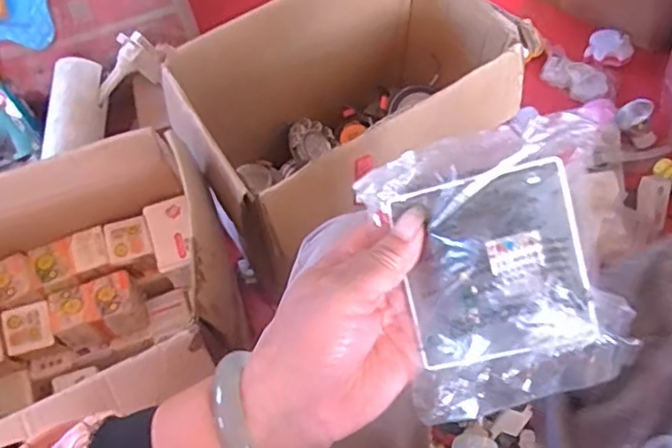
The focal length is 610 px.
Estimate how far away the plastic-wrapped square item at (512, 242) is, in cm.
28.7
